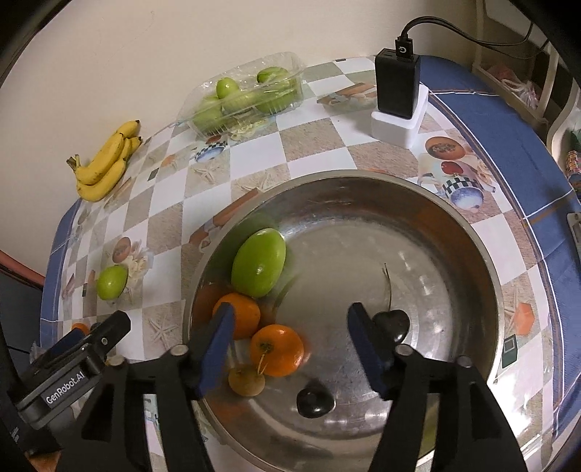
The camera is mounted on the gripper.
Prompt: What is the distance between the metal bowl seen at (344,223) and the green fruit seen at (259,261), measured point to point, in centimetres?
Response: about 7.5 cm

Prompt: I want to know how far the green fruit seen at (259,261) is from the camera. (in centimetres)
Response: about 15.7 cm

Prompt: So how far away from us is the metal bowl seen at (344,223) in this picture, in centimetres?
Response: about 17.7 cm

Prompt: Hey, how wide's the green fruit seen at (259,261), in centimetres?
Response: about 3.6 cm

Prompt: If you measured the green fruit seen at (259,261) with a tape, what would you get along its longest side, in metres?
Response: about 0.054 m

